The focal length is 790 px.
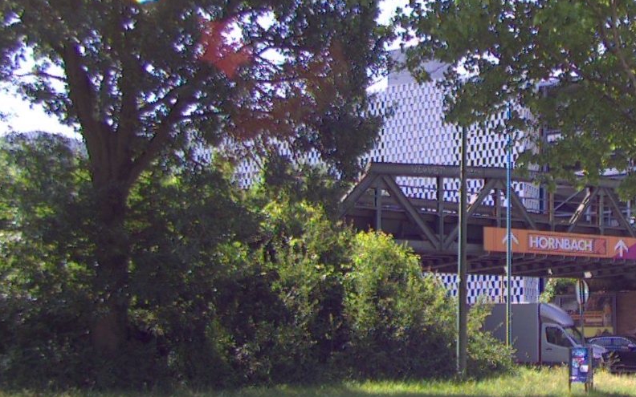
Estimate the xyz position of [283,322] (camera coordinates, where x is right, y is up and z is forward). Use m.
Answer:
(-0.92, -3.30, 22.23)

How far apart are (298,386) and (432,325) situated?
532 cm

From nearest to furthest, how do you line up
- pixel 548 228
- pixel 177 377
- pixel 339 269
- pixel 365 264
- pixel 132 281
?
pixel 132 281 < pixel 177 377 < pixel 365 264 < pixel 339 269 < pixel 548 228

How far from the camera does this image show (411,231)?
3524cm

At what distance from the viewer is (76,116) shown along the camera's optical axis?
2066 cm

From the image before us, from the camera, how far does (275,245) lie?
84.2ft

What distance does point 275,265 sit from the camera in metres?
24.0

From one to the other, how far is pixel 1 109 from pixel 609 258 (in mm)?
29997

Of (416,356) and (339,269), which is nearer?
(416,356)

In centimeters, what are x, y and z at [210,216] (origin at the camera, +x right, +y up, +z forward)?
(-251, -45, 1996)

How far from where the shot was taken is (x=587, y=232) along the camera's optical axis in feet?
118

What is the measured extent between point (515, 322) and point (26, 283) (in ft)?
57.7

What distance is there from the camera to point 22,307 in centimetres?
1842

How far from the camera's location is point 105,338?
20671mm

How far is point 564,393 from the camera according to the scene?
59.3 feet

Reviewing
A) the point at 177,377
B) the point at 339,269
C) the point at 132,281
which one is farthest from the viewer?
the point at 339,269

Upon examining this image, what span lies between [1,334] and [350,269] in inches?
367

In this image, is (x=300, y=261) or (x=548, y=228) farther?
(x=548, y=228)

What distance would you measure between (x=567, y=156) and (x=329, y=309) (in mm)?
8668

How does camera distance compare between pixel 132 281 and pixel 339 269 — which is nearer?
pixel 132 281

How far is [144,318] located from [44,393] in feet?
11.7

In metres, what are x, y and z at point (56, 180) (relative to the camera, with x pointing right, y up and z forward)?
(-5.87, 0.29, 19.72)

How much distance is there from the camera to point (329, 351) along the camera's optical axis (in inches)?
862
